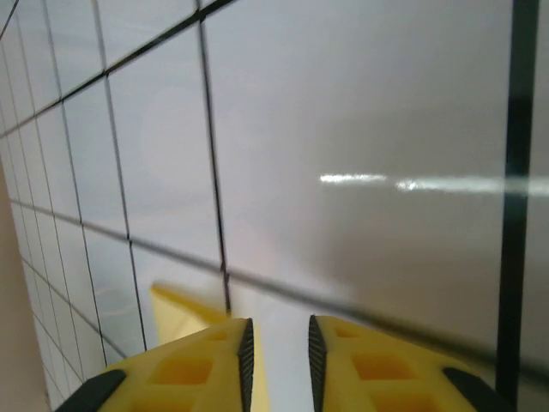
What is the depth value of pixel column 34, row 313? Around 59.1 centimetres.
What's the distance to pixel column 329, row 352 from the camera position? It's 7.0 centimetres away.
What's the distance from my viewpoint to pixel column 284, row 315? Looks like 12.0 centimetres.
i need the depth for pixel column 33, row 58 Estimated at 30.3 centimetres.
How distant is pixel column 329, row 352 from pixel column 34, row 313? I'd say 69.5 centimetres.
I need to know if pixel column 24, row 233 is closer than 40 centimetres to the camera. no
